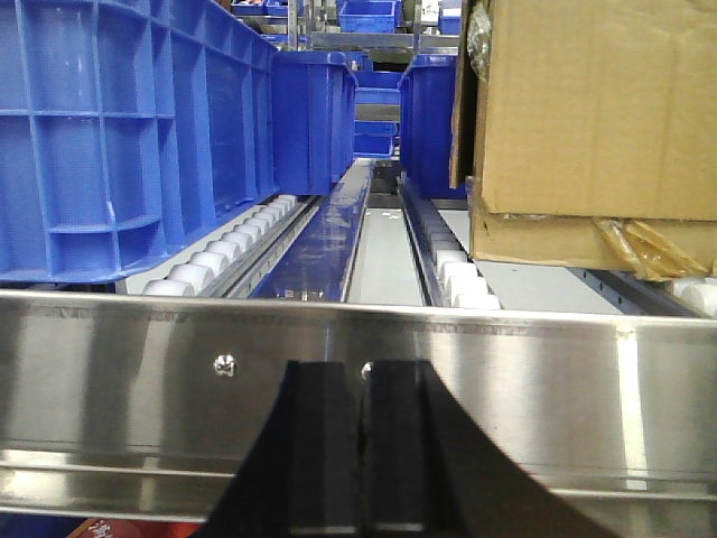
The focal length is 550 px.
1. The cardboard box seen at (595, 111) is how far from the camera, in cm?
32.7 cm
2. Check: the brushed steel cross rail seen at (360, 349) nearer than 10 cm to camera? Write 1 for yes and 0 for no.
0
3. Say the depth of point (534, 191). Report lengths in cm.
34.0 cm
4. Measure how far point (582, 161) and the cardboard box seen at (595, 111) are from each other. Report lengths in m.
0.030 m
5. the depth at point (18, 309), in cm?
22.2 cm
